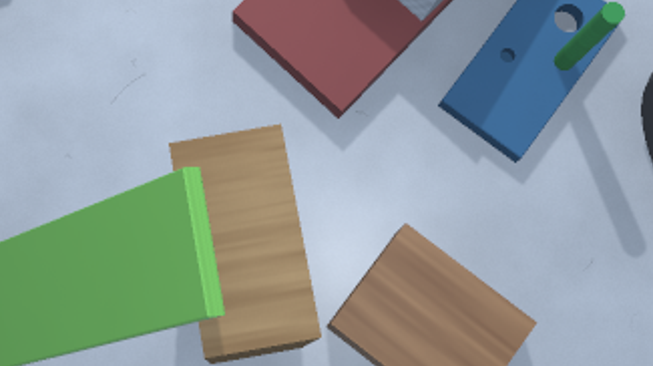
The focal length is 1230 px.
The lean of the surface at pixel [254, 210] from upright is 90°.
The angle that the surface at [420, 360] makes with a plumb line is 90°.
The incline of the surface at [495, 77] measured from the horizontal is 0°.
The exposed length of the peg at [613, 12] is 0.07 metres.
